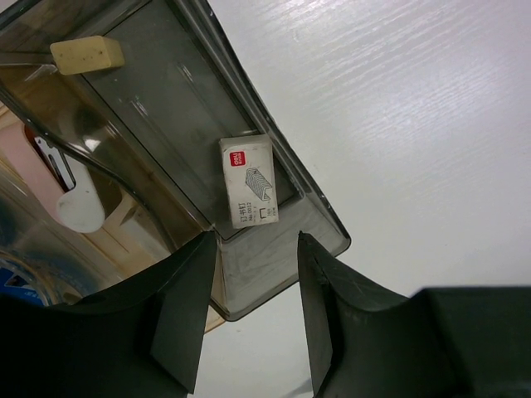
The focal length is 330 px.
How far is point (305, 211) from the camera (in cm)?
20.9
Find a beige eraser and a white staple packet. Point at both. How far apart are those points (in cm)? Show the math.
Beige eraser: at (87, 54), depth ≈ 13.7 cm
White staple packet: at (248, 181), depth ≈ 19.1 cm
Difference in the image plane ≈ 8.3 cm
Depth difference = 19.1 − 13.7 = 5.4 cm
Straight-line distance = √(difference in the image plane² + depth difference²) = √(8.3² + 5.4²) = 9.9 cm
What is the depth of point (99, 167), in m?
0.14
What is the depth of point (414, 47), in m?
0.19
